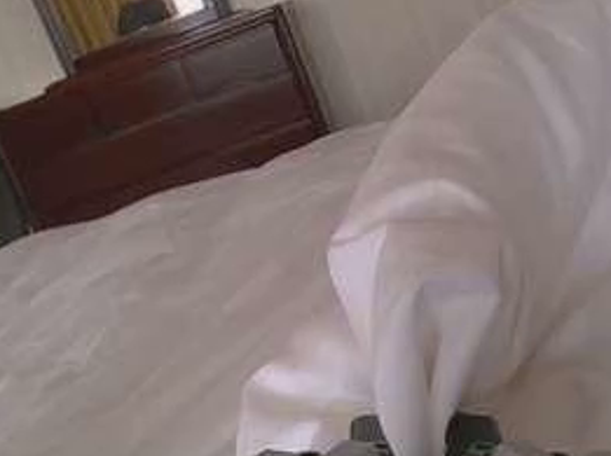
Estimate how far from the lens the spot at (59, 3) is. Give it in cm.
About 363.4 cm from the camera.

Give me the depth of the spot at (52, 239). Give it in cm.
Maybe 173.5 cm.

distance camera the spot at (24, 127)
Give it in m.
Approximately 3.334 m.

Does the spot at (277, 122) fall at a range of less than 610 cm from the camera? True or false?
True.

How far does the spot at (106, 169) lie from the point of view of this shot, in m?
It's roughly 3.357 m from the lens.

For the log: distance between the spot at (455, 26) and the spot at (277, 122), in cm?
Approximately 87.0 cm.

